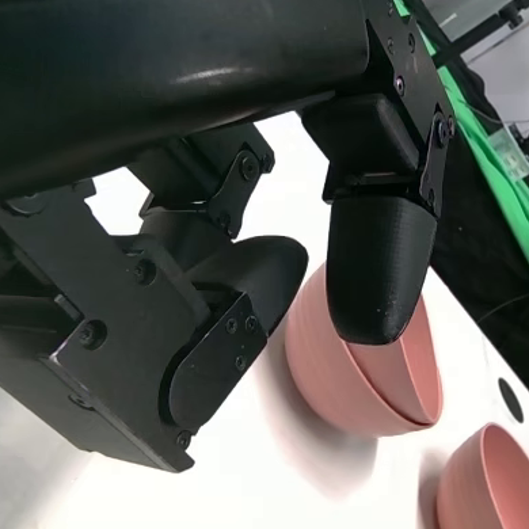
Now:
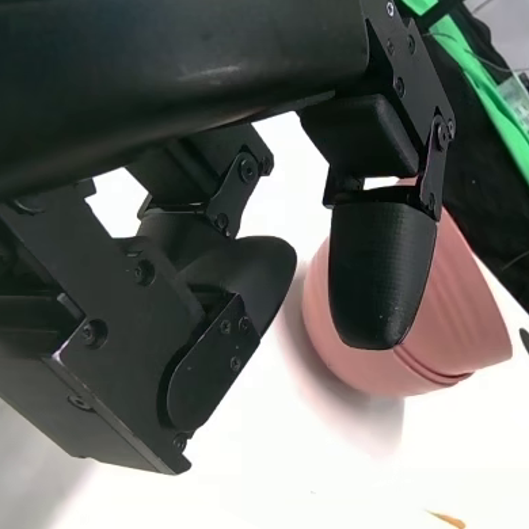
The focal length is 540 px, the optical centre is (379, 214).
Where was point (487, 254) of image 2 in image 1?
[470, 301]
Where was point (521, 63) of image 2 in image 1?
[512, 115]
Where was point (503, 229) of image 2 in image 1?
[487, 277]
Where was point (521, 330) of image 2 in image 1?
[500, 379]
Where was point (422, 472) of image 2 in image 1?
[395, 517]
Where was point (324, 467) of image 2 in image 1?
[299, 505]
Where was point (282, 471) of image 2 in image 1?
[257, 507]
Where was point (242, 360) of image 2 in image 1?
on the gripper
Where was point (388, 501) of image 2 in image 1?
out of view
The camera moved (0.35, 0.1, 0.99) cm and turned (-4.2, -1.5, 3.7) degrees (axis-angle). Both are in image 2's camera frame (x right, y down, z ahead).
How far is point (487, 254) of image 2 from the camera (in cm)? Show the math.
In image 1: (470, 301)
Lens distortion: small
Corrected for the turn = (470, 301) rotated by (4.2, 1.5, -3.7) degrees = (488, 255)
Parallax in x = 488 - 487 = 1 px, too small to triangulate
Depth ≈ 107.6 cm
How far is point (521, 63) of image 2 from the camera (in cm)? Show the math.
In image 1: (512, 115)
Lens distortion: small
Corrected for the turn = (512, 115) rotated by (4.2, 1.5, -3.7) degrees = (521, 64)
Parallax in y = 64 - 63 = 1 px, too small to triangulate
Depth ≈ 212.0 cm
